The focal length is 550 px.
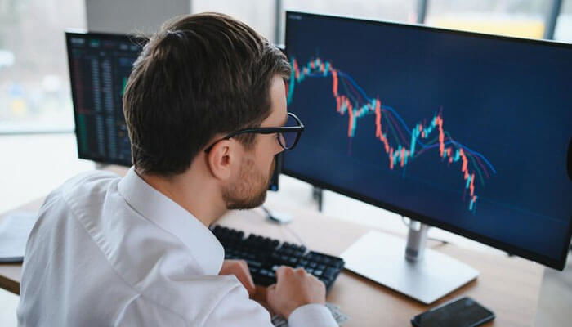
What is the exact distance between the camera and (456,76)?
3.52 feet

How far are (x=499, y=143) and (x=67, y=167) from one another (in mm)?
3086

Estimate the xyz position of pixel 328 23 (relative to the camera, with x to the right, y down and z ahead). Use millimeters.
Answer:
(95, -317, 1248)

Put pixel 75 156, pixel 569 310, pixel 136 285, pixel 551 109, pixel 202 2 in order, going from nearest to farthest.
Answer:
1. pixel 136 285
2. pixel 551 109
3. pixel 569 310
4. pixel 202 2
5. pixel 75 156

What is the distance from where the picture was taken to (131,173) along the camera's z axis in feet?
3.01

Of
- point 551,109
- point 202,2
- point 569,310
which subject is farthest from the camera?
point 202,2

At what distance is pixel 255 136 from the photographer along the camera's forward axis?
92 centimetres

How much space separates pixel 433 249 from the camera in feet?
4.51

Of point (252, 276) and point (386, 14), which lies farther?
point (386, 14)

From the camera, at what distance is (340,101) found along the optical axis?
1.27m

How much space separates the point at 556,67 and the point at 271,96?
19.5 inches

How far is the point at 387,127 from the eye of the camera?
1.20 metres

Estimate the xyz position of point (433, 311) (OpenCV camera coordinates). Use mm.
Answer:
(295, 297, 1104)

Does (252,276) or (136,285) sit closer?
(136,285)

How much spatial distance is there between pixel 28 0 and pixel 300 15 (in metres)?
3.40

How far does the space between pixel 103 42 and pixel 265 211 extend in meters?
0.62

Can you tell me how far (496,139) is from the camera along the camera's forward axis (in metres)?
1.05

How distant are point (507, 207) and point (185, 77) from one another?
668mm

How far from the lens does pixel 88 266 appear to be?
0.81 m

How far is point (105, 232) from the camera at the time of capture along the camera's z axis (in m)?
0.85

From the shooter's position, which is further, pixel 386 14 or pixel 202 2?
pixel 386 14

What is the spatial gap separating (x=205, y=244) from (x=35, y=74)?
12.5ft

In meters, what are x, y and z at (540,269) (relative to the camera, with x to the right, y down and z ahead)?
(0.61, 0.25, 1.31)
